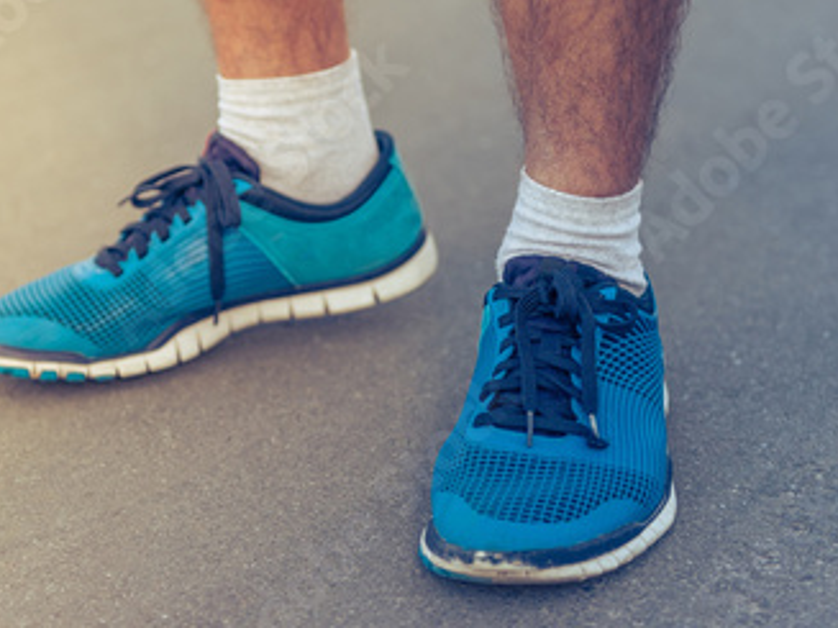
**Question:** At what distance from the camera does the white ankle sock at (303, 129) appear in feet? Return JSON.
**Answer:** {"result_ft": 4.0}

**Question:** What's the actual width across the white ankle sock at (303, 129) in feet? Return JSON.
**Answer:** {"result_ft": 0.3}

